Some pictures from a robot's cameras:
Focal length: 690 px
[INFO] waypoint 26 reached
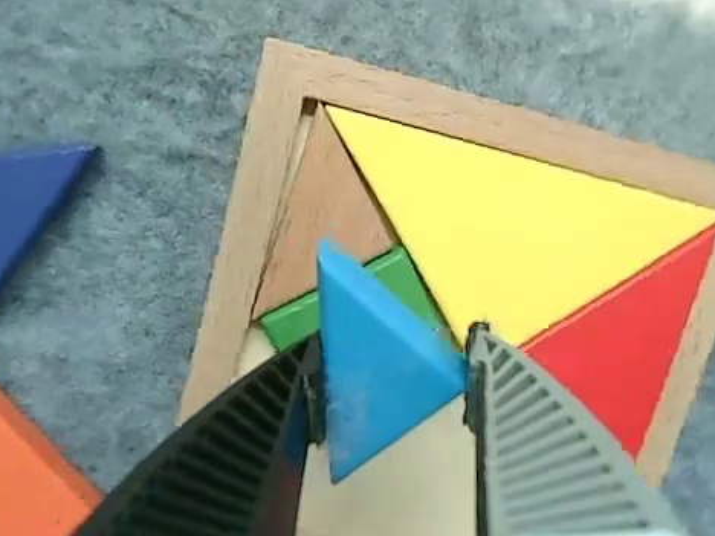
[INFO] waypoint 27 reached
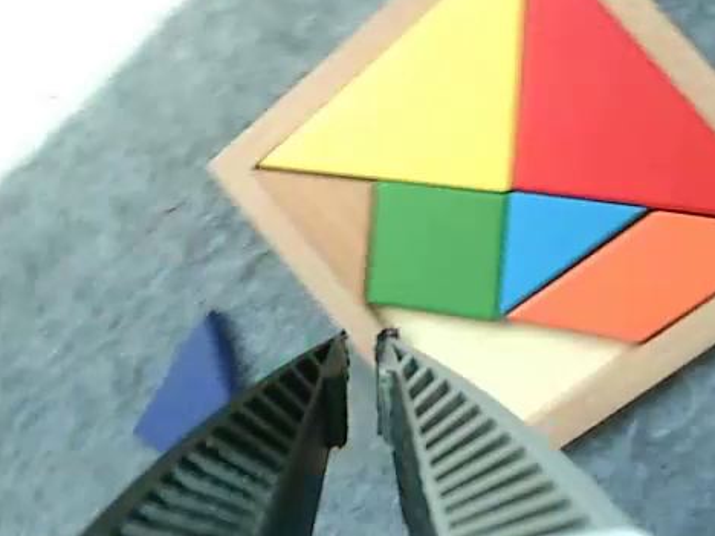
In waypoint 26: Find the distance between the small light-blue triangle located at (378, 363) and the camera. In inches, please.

It's about 5.0 inches away.

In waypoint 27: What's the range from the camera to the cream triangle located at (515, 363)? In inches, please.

Somewhere near 7.7 inches.

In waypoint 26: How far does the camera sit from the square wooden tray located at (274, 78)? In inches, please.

About 5.6 inches.

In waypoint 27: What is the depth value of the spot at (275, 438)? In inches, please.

I'd say 4.0 inches.

